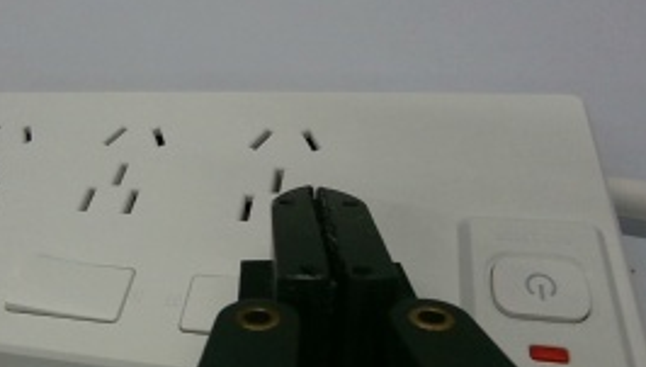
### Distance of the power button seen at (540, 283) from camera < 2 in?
no

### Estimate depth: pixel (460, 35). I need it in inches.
8.0

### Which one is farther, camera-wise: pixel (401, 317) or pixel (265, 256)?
pixel (265, 256)

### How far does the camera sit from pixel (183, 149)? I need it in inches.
5.7

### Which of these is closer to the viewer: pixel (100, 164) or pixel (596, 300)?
pixel (596, 300)

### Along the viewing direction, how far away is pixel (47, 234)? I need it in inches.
5.0

